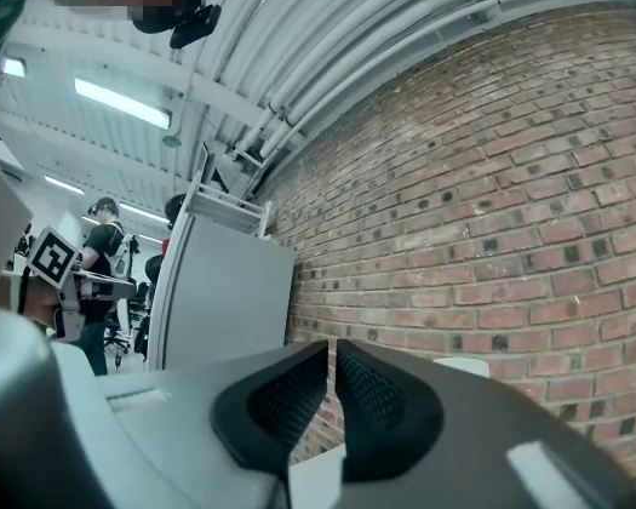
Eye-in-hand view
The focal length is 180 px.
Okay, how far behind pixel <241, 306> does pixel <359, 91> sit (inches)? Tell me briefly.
10.3 inches.
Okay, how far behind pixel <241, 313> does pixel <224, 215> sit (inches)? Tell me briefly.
27.3 inches.
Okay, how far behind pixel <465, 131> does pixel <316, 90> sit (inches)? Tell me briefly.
19.3 inches.
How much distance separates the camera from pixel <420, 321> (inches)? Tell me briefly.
I'd say 17.5 inches.
